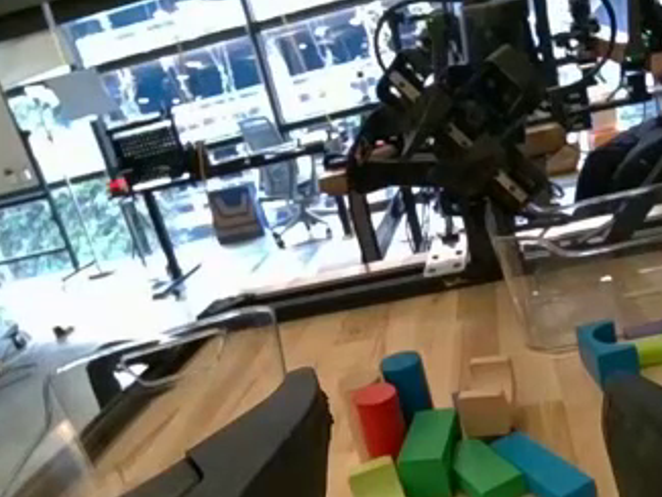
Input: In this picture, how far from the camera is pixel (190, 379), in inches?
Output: Roughly 28.4 inches from the viewpoint.
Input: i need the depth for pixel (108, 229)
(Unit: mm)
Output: 4426 millimetres.
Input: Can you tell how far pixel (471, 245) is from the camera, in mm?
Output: 763 millimetres or so.
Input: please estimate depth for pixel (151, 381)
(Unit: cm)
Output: 72.4 centimetres, roughly.
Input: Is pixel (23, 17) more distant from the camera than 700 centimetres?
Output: Nope.
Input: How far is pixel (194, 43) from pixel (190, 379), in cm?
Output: Somewhere around 408.6 centimetres.
